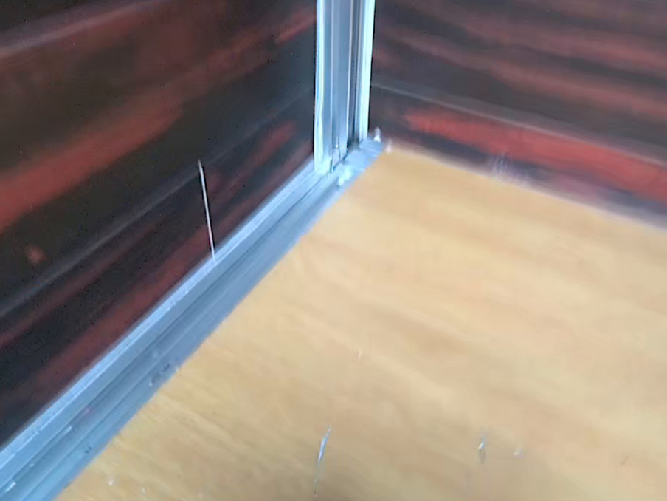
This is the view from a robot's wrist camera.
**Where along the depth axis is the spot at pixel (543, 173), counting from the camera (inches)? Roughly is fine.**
17

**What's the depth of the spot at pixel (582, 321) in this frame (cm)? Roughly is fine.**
33

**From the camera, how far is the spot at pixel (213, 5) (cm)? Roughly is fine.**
33

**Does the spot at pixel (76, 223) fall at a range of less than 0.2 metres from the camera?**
nope

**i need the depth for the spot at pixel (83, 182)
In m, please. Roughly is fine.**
0.28

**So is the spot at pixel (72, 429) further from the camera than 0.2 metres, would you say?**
yep

